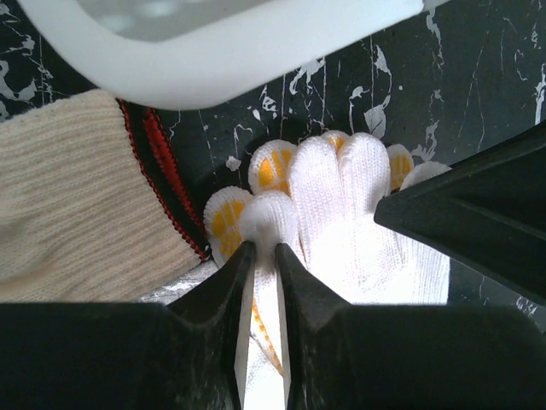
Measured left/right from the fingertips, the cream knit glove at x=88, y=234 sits 62 mm to the left.
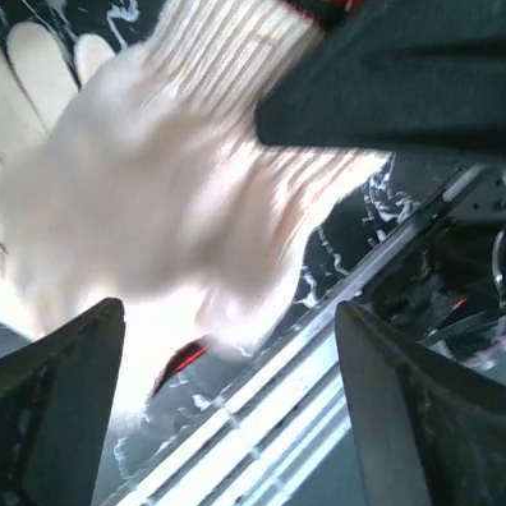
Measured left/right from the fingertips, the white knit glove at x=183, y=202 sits 16 mm to the left.
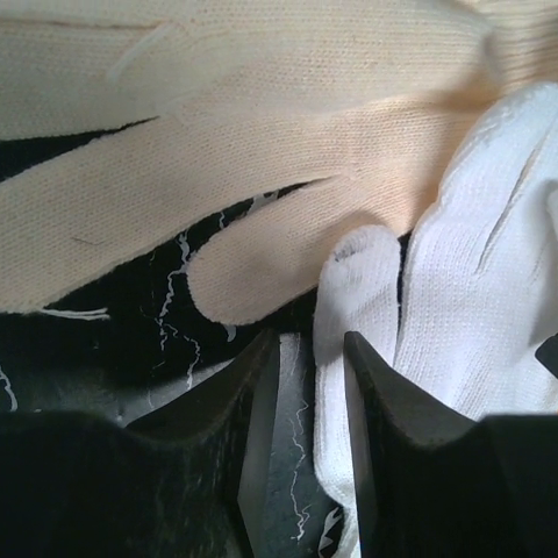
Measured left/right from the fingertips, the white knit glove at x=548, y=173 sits 81 mm to the right.
